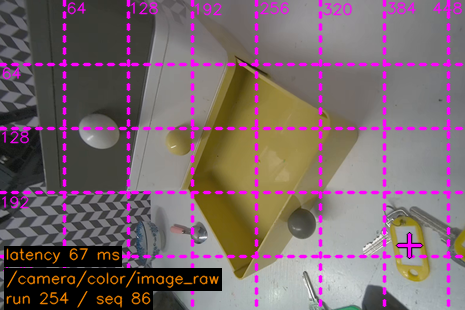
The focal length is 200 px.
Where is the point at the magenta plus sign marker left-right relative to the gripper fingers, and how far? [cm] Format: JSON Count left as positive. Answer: {"left_cm": -12.4}
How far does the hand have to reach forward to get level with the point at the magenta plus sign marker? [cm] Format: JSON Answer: {"value_cm": 5.8}
